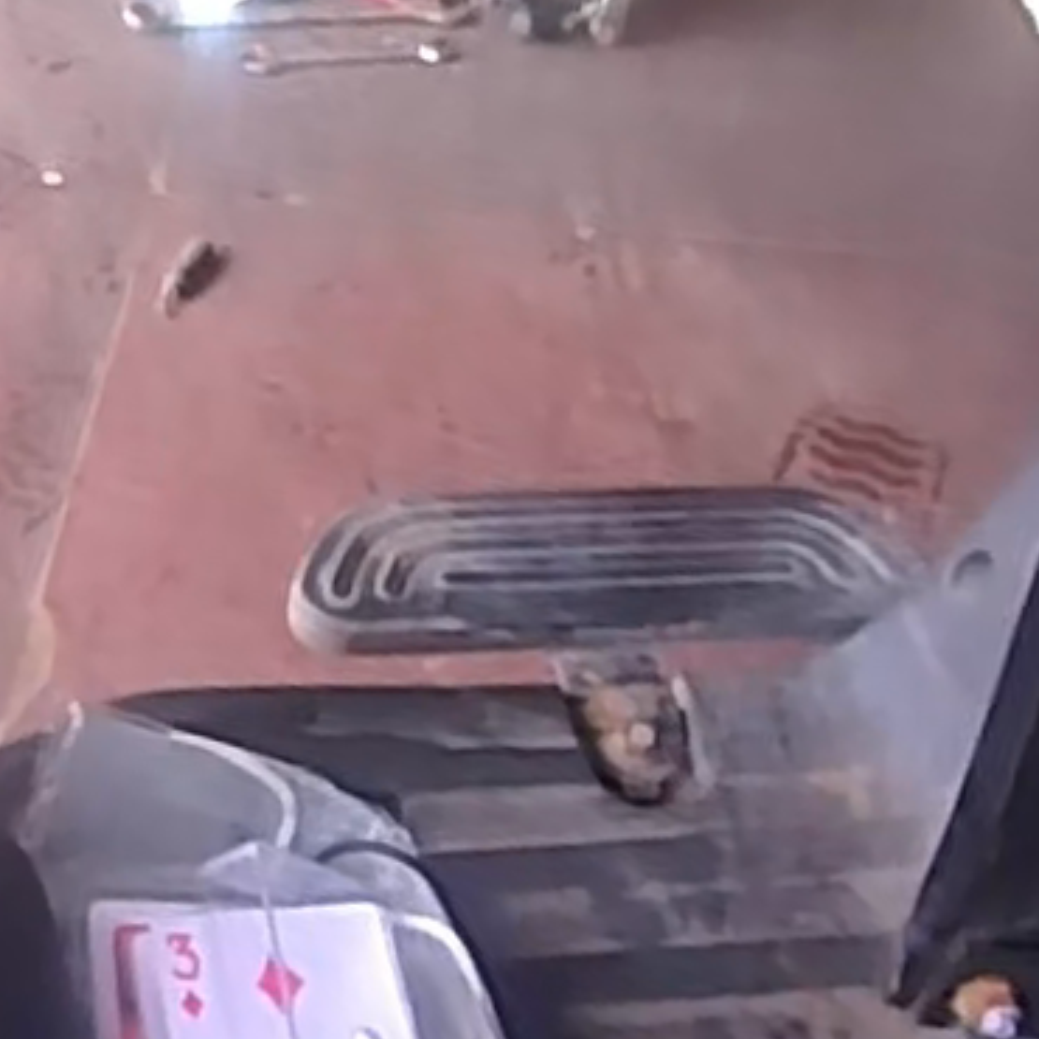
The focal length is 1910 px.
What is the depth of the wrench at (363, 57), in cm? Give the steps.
Edges: (239, 58), (455, 49)
Actual span parallel to the image plane ~ 15.1 cm
Apparent span = sqrt((455 - 239)**2 + (58 - 49)**2) = 216 px
Distance from the camera = focal length * actual span / apparent span = 1910 * 15.1 / 216 = 133.5 cm
